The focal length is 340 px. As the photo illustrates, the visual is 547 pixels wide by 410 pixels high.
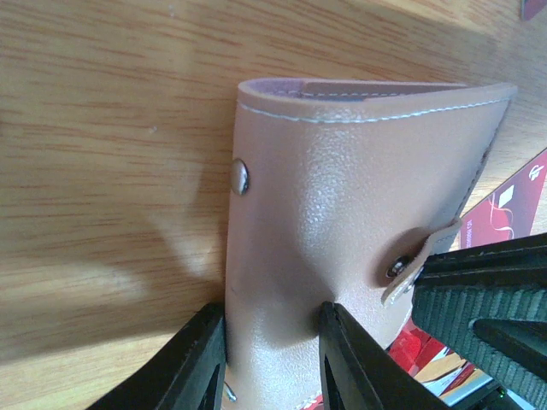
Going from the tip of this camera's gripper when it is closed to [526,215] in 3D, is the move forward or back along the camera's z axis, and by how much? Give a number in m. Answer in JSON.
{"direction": "forward", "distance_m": 0.081}

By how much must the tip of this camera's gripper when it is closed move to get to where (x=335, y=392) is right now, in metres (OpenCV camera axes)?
(0.016, 0.014, -0.012)

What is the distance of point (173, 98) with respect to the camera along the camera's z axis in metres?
0.059

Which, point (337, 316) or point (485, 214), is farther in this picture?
point (485, 214)

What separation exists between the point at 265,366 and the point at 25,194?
0.070 metres

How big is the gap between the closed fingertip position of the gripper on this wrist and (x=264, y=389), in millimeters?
20

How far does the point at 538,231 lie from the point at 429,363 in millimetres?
122

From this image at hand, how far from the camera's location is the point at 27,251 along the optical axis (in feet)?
0.200

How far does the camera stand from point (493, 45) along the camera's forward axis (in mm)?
91

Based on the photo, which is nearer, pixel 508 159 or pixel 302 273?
pixel 302 273

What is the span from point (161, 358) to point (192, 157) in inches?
1.54

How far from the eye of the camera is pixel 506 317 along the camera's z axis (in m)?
0.081

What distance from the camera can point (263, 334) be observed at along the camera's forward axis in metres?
0.083

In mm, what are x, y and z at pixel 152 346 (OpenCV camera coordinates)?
(-33, 40, 92)

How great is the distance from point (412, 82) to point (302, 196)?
4.3cm

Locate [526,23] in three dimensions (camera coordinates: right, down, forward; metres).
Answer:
(0.071, -0.050, 0.092)

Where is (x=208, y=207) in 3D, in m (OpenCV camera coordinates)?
(-0.014, 0.001, 0.075)

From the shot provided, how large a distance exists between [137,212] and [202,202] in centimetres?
1.4

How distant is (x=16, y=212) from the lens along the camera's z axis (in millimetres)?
56

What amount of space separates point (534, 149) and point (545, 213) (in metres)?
0.076

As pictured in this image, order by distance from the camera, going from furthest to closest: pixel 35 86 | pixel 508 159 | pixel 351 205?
pixel 508 159, pixel 351 205, pixel 35 86

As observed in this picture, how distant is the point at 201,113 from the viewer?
62mm

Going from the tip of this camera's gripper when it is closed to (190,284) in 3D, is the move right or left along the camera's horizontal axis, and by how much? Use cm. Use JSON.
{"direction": "left", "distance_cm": 2.1}

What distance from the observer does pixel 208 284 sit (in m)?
0.088

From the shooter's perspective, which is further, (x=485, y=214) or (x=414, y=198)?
(x=485, y=214)

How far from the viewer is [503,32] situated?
3.55 inches

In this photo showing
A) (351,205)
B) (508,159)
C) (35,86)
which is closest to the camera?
(35,86)
